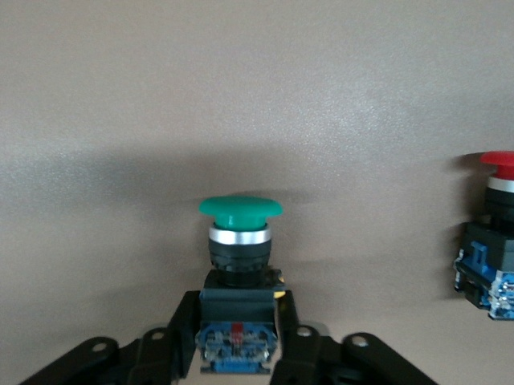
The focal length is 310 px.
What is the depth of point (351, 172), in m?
0.158
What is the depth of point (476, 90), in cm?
15.2
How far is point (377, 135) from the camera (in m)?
0.155
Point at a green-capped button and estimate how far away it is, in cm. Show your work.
Location: (236, 212)
Endpoints: (204, 213), (280, 213)
Size in pixels = 280 - 204 = 76 px
True size ~ 3.4 cm
Distance = focal length * true size / size in pixels = 310 * 3.4 / 76 = 13.9 cm
